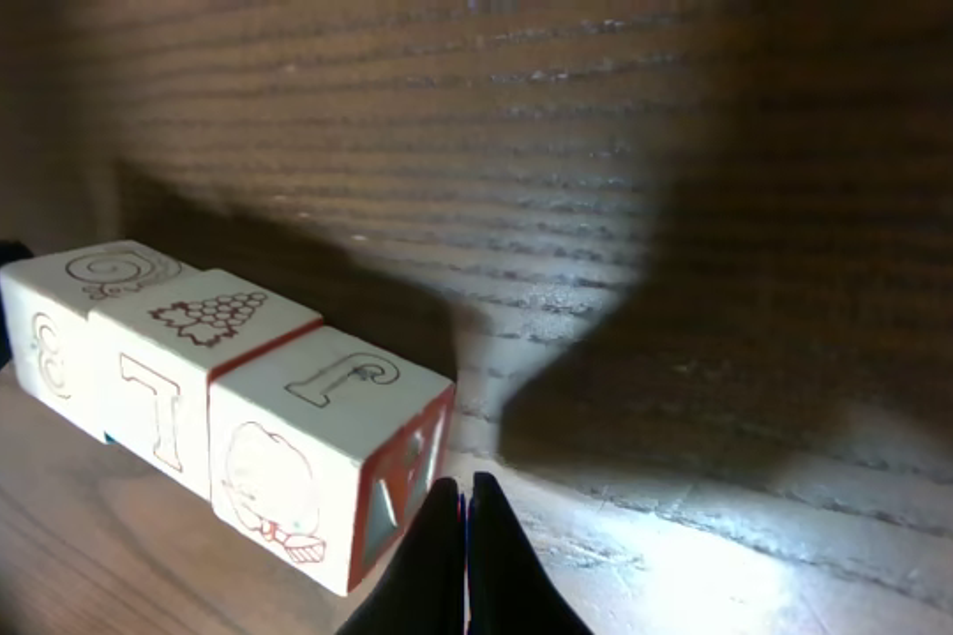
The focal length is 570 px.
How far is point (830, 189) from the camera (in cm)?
6.9
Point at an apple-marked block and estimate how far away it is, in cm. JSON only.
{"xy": [55, 284], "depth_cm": 11.0}
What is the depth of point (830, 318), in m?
0.073
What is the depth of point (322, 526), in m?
0.087
